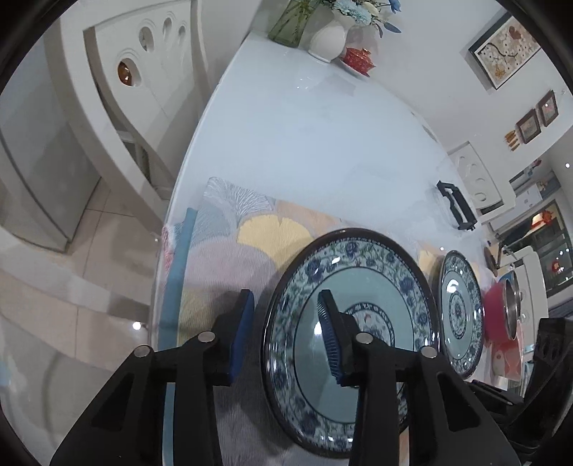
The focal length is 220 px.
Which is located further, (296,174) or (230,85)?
(230,85)

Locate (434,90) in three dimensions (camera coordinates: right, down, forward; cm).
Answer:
(60.1, -59.6, 57.1)

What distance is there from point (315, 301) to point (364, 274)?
0.052m

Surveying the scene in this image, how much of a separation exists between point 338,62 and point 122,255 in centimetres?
108.2

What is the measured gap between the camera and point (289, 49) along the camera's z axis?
0.413 m

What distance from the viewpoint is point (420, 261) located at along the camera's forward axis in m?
0.214

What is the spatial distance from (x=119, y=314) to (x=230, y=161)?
0.195 meters

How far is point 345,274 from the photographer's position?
15.6 cm

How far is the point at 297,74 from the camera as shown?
334 mm

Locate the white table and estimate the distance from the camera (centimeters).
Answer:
(304, 125), 24.9 centimeters

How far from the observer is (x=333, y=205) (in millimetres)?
203

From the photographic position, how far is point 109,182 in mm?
182

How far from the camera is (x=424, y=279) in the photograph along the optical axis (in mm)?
176

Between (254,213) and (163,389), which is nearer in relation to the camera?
(163,389)

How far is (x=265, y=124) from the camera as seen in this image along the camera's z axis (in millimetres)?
220

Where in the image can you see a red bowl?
(495, 315)

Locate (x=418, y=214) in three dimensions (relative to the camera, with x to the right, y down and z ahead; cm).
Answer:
(19.7, -3.7, 27.8)

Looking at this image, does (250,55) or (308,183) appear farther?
(250,55)

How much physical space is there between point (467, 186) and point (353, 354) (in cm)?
88.1
